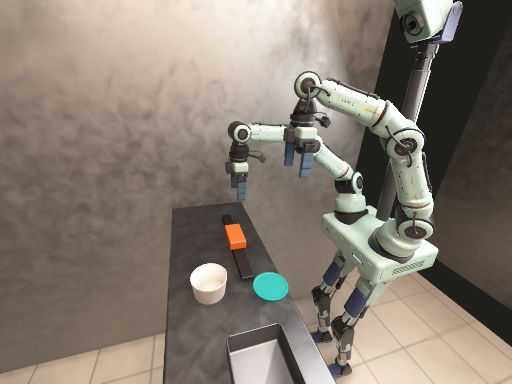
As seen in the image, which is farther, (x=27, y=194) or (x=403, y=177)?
(x=27, y=194)

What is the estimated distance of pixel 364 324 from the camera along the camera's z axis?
1556 mm

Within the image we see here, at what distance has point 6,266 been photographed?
0.989 meters

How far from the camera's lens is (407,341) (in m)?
1.462

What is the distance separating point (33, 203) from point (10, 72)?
0.486 meters

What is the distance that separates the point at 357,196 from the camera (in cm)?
103.5

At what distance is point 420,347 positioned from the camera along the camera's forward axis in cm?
143.0

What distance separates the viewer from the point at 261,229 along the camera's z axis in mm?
1325

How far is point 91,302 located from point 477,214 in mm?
2825

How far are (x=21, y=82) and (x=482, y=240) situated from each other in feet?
9.758

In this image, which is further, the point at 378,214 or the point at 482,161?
the point at 482,161

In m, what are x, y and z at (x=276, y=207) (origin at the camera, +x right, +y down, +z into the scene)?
(0.118, 0.089, 1.291)

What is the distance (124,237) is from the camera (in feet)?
3.592

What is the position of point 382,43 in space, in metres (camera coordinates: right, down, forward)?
(0.605, -0.710, 1.073)

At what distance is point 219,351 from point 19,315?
1249 mm

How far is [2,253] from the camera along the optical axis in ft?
3.158

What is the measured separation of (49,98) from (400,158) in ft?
3.828

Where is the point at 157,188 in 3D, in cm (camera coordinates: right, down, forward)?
(-45.8, -1.6, 104.3)

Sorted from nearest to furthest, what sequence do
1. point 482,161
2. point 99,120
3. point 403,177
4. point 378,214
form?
point 403,177 → point 99,120 → point 378,214 → point 482,161

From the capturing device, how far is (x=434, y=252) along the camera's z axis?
0.875 meters

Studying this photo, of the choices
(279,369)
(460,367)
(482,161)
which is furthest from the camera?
(482,161)

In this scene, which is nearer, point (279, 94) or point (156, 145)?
point (156, 145)

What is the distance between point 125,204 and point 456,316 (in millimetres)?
2320
